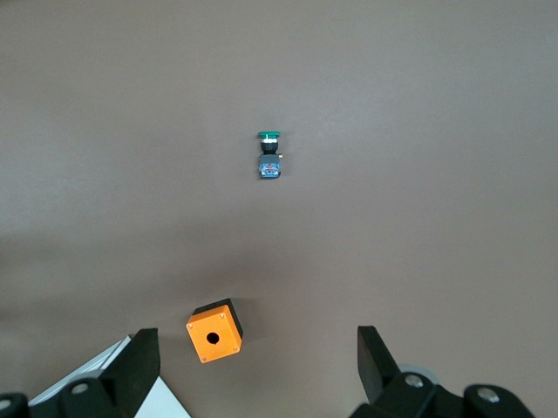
What's the z-distance of the spot at 249,217 from the camera? 61.4cm
For the log: distance between the spot at 3,214 and the spot at 474,112? 86.7cm
How far away does the spot at 507,287 sit from the point where this was shot? 63.0cm
How far back from the lens is the spot at 15,136? 59.4cm
How far is the spot at 66,92 from me, looking through this camera? 58.2cm
Estimate the distance that separates the spot at 112,274 and the spot at 249,217. 28.4cm
How far away does the spot at 112,274 sit from the point where this was shot? 63.2cm
From the camera's point of view, is the spot at 474,112 more than 90cm away? No
